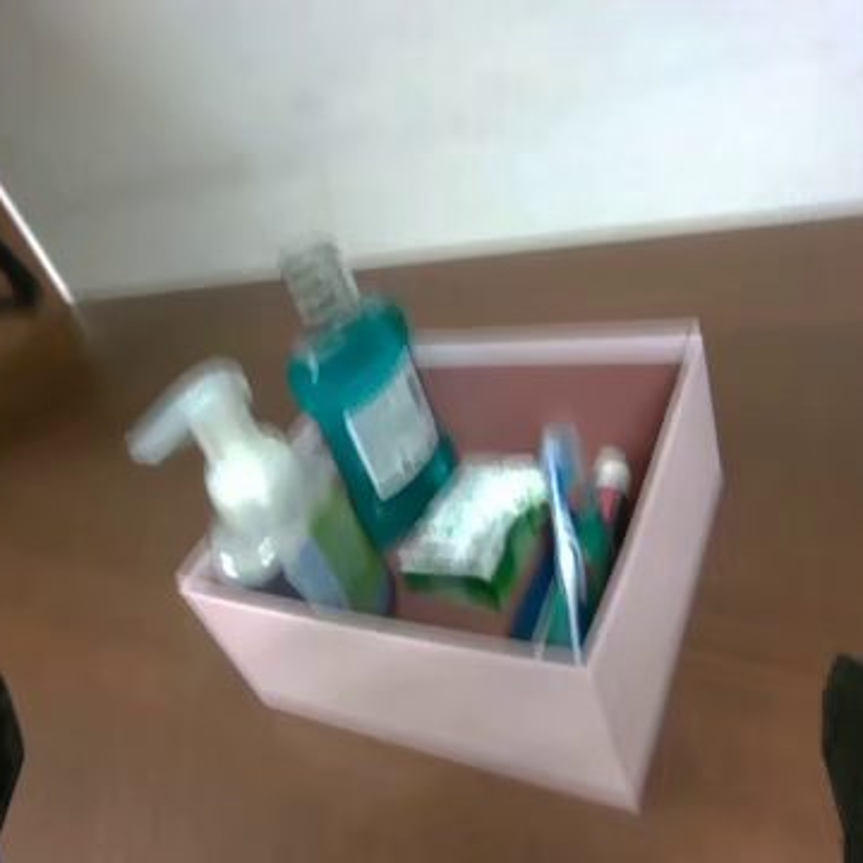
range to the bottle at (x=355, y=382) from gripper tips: 31 centimetres.
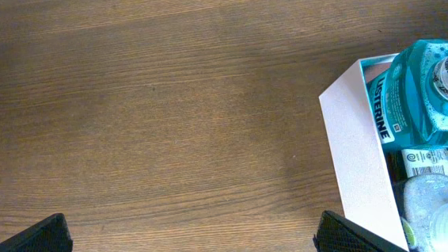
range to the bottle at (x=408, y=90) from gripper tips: 19 centimetres.
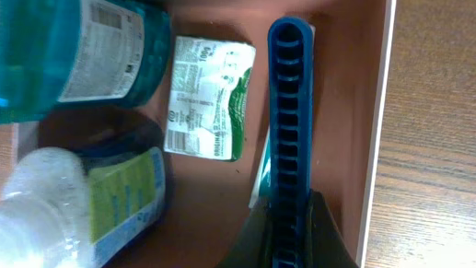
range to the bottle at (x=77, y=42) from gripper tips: 13 centimetres.
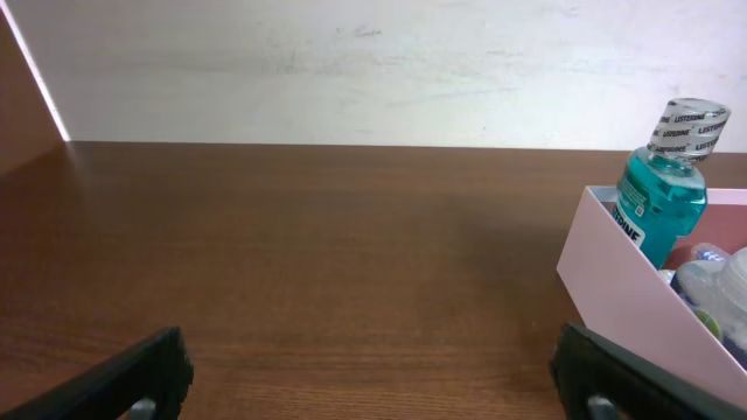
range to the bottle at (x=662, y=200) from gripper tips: 24 centimetres.
